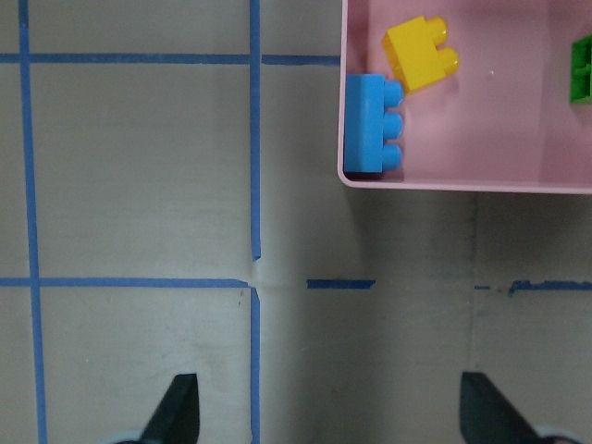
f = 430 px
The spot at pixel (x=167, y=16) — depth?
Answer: 43.8 cm
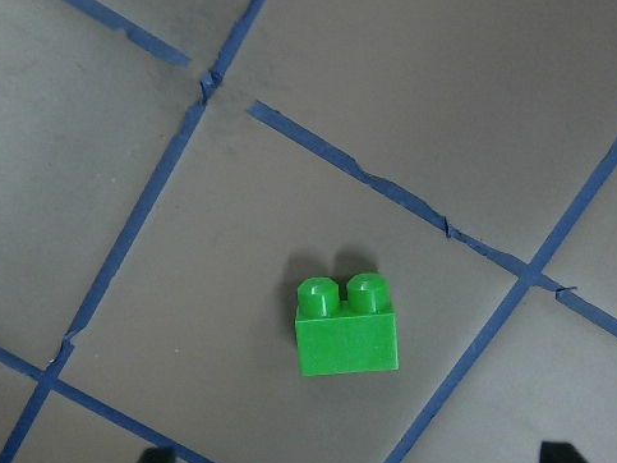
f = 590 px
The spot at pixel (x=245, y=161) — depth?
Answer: 37.8 cm
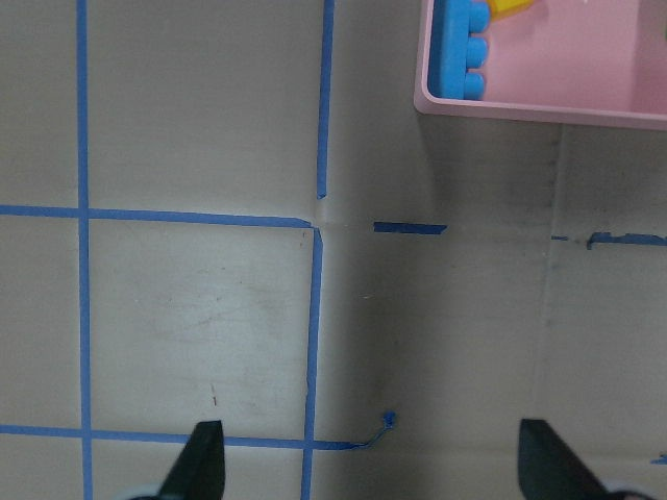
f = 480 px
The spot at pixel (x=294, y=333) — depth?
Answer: 50.6 cm
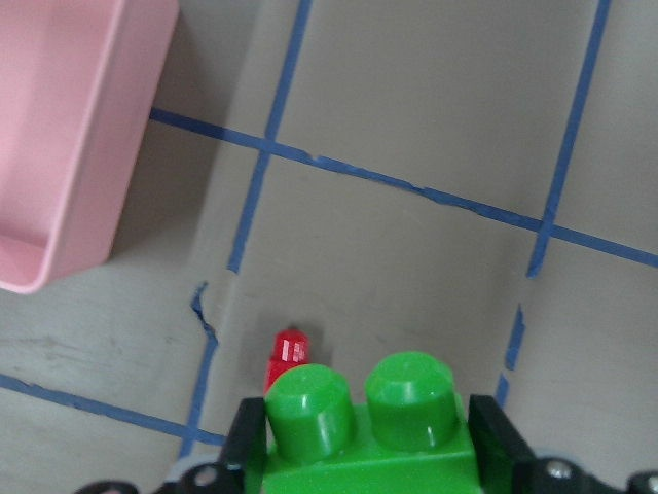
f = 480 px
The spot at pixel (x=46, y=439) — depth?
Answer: 38.4 cm
